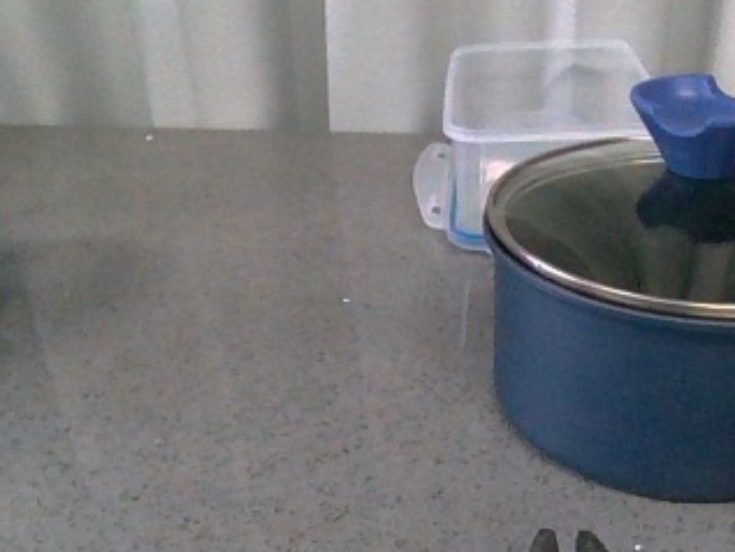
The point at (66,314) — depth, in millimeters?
About 509 millimetres.
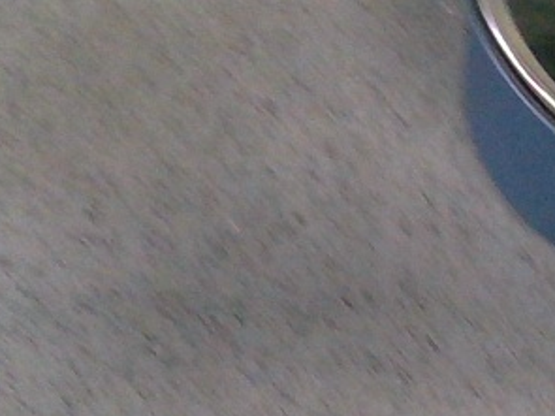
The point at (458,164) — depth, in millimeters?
About 277 millimetres.
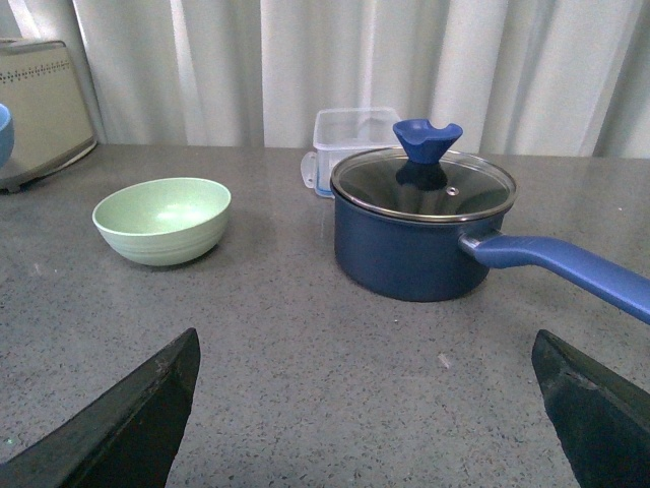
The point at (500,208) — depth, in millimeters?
About 331 millimetres.
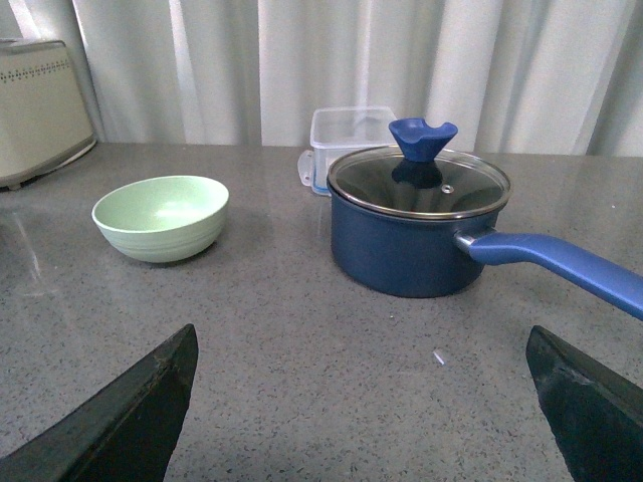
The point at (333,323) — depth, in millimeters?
About 340 millimetres.
